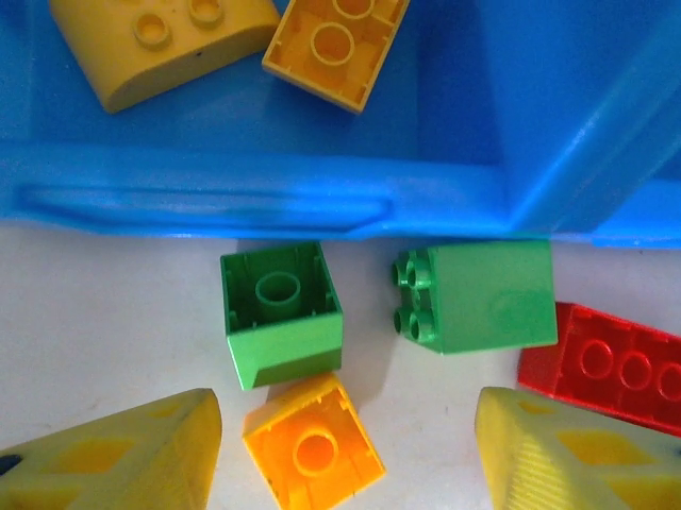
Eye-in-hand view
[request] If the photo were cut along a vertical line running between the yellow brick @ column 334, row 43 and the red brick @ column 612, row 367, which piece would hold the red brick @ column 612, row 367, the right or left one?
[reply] Right
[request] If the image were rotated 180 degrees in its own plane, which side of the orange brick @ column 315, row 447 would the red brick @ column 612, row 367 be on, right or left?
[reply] Left
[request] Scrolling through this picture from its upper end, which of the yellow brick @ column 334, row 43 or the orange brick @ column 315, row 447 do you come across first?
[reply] The yellow brick
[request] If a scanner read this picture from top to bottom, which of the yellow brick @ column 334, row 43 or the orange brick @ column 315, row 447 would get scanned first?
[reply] The yellow brick
